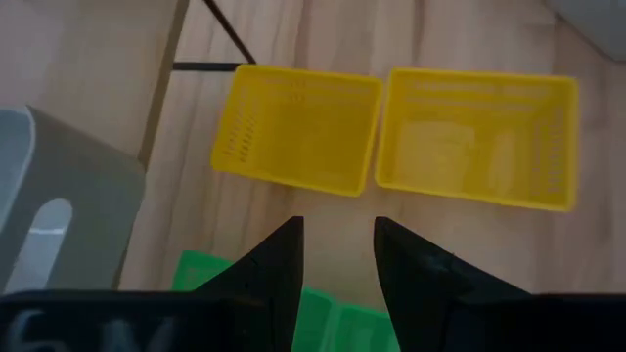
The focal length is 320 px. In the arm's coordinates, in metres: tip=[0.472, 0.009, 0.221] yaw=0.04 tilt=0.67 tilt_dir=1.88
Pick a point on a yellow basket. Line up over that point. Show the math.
Yellow basket: at (479, 145)
Going straight down, the gripper lands at: (372, 259)
Offset right in the image ~ 0.111 m
Offset up in the image ~ 0.109 m
Image right, in the arm's axes = (cos(yaw), sin(yaw)) = (cos(0.04), sin(0.04)) = (0.999, 0.040)
Image up, in the arm's axes = (-sin(yaw), cos(yaw)) = (-0.040, 0.999)
Move = offset right * image right + offset up * image up = 0.111 * (0.999, 0.040) + 0.109 * (-0.040, 0.999) = (0.107, 0.113) m
New position = tip + move = (0.472, 0.009) + (0.107, 0.113) = (0.579, 0.122) m
Distance to move = sqrt(0.107**2 + 0.113**2) = 0.156 m
Lined up to begin with (within 0.02 m)? 0.156 >= 0.02, so no
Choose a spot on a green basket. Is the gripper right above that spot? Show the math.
Green basket: at (337, 327)
Going straight down, the gripper lands at: (372, 259)
Offset right in the image ~ -0.028 m
Offset up in the image ~ -0.055 m
Image right, in the arm's axes = (cos(yaw), sin(yaw)) = (cos(0.04), sin(0.04)) = (0.999, 0.040)
Image up, in the arm's axes = (-sin(yaw), cos(yaw)) = (-0.040, 0.999)
Move = offset right * image right + offset up * image up = -0.028 * (0.999, 0.040) + (-0.055) * (-0.040, 0.999) = (-0.026, -0.056) m
New position = tip + move = (0.472, 0.009) + (-0.026, -0.056) = (0.446, -0.047) m
Distance to move = sqrt((-0.026)**2 + (-0.056)**2) = 0.062 m
Lined up (within 0.02 m)? 0.062 >= 0.02, so no
